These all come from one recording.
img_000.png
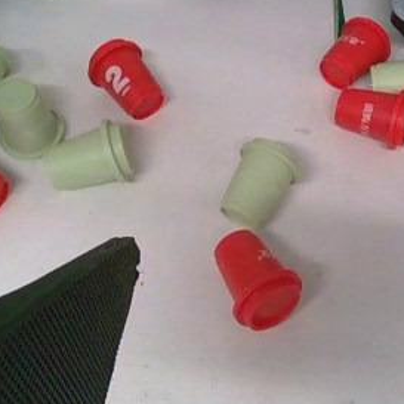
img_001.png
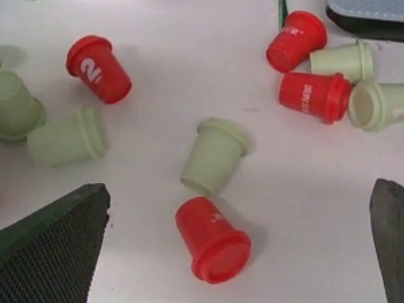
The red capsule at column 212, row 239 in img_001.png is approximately 3.0 cm in width.
